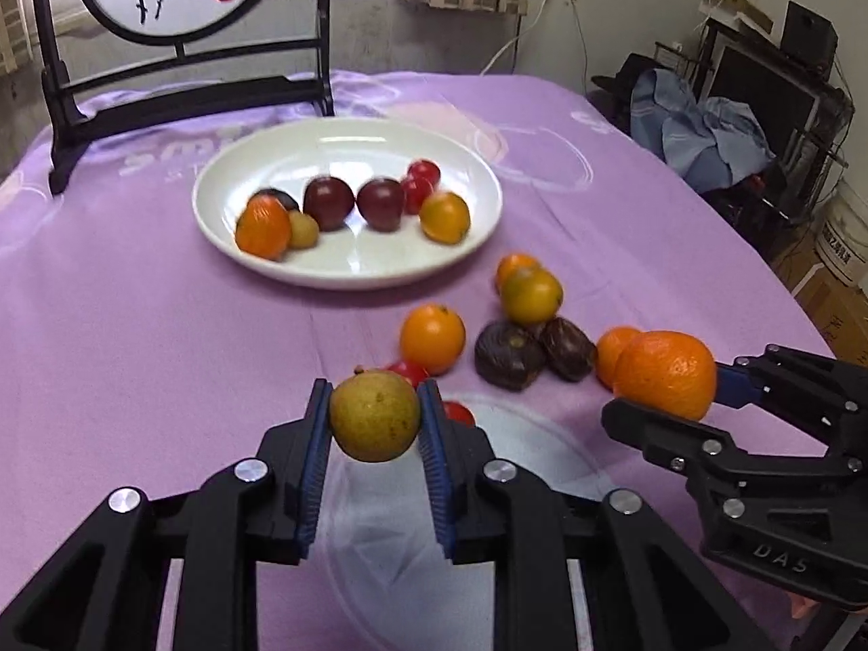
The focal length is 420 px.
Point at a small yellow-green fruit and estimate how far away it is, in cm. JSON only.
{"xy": [375, 417], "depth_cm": 9.6}
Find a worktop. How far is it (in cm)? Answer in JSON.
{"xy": [109, 332], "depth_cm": 24.5}
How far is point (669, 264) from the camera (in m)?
0.320
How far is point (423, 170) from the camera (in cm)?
35.3
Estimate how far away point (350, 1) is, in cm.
89.4
